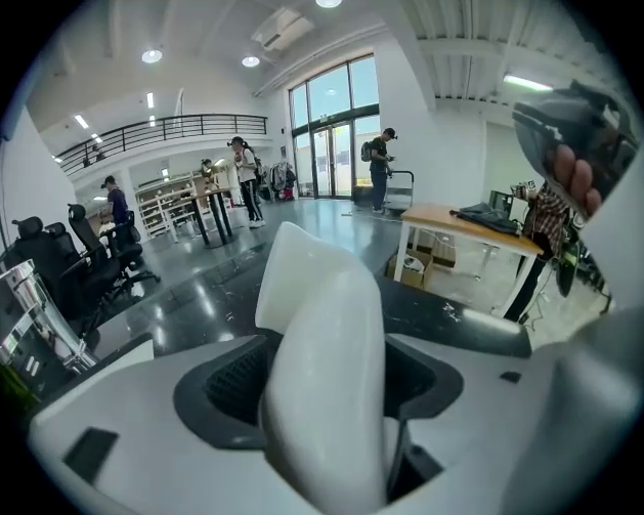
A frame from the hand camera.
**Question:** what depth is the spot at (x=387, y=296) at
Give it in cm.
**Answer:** 19.2cm

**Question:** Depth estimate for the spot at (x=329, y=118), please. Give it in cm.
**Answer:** 367.4cm

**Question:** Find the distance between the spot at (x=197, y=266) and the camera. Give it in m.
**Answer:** 1.567m

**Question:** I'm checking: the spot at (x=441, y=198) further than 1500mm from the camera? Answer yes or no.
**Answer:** yes

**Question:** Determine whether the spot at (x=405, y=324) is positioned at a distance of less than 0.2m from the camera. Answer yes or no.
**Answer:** yes

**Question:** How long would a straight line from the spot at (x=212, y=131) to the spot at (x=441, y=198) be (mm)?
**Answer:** 6804mm

